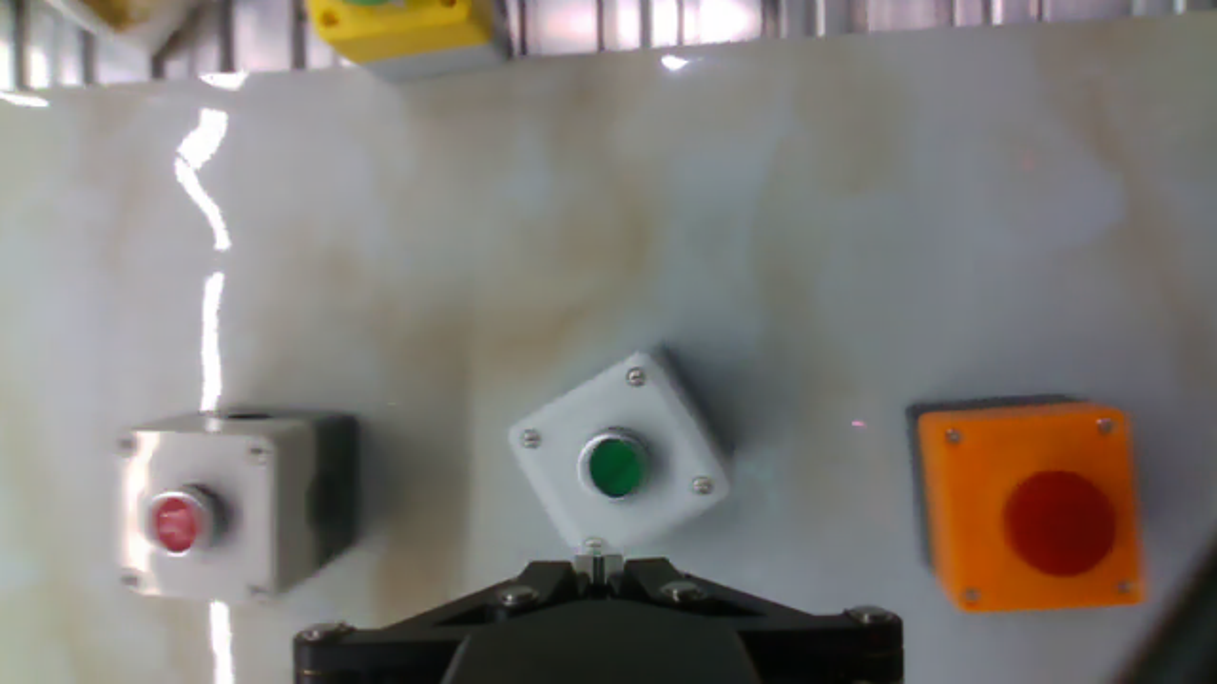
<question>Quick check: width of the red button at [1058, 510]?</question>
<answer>Around 3.8 centimeters across.</answer>
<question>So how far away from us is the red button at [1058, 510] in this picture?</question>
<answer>About 31.6 centimeters from the camera.</answer>
